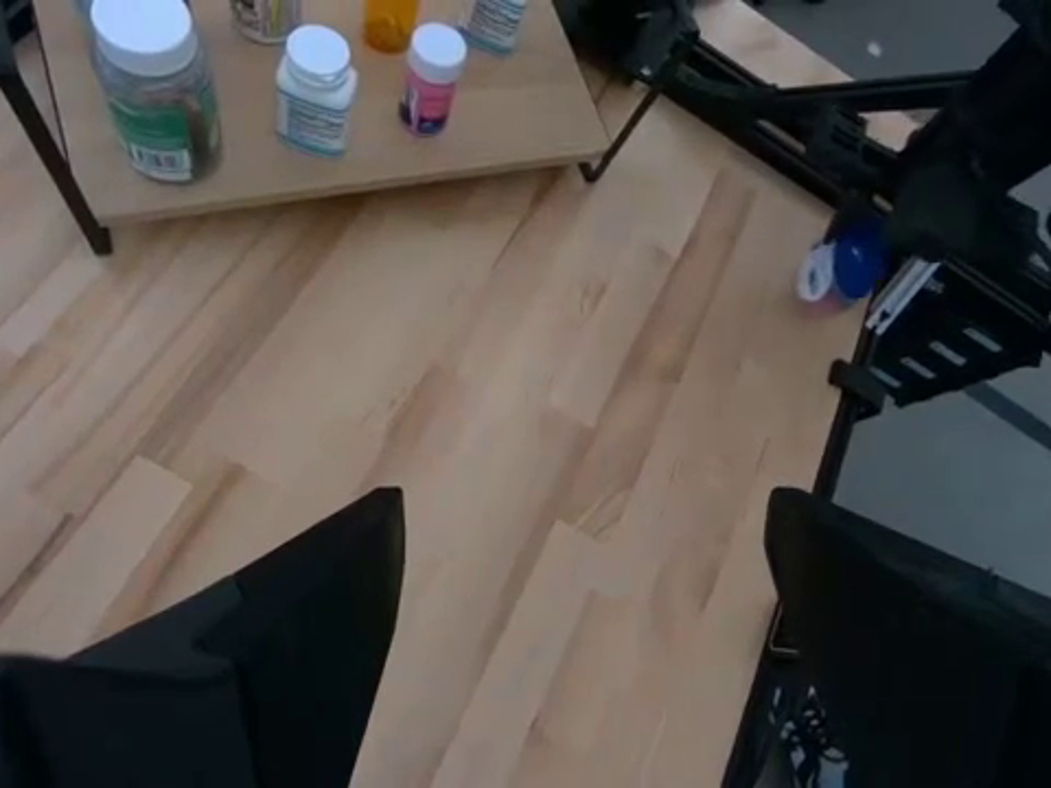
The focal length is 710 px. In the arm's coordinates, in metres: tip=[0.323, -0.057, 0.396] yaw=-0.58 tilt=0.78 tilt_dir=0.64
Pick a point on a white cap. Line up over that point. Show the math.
White cap: at (147, 42)
Going straight down, the gripper lands at: (349, 641)
Gap right in the picture ≈ -0.151 m
Gap up in the picture ≈ 0.296 m
Picture right, in the arm's axes = (cos(yaw), sin(yaw)) = (cos(-0.58), sin(-0.58)) = (0.836, -0.548)
Picture up, in the arm's axes = (-sin(yaw), cos(yaw)) = (0.548, 0.836)
Move = gap right × picture right + gap up × picture up = -0.151 × (0.836, -0.548) + 0.296 × (0.548, 0.836) = (0.036, 0.330) m
New position = tip + move = (0.323, -0.057) + (0.036, 0.330) = (0.359, 0.273) m
Length of the move = √(0.036² + 0.330²) = 0.332 m
Lined up before moving (within 0.02 m)? 0.332 ≥ 0.02, so no
